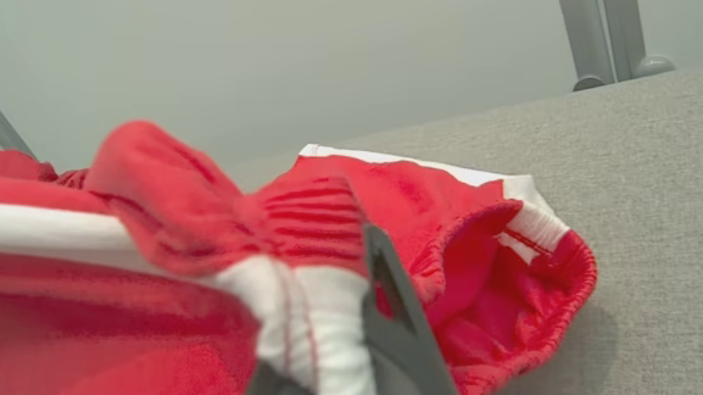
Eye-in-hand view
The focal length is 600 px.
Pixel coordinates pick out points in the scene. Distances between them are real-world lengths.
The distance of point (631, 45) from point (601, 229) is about 458mm.
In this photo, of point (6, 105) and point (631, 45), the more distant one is point (6, 105).
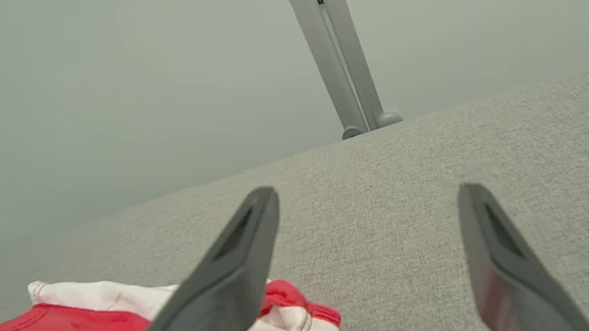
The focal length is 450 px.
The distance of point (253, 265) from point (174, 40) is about 680mm.
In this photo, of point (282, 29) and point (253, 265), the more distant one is point (282, 29).
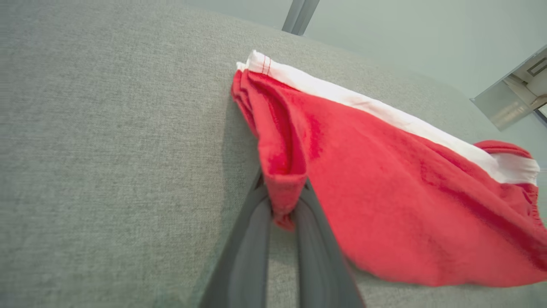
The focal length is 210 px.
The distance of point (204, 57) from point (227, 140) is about 96mm.
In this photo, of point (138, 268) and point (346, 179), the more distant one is point (346, 179).
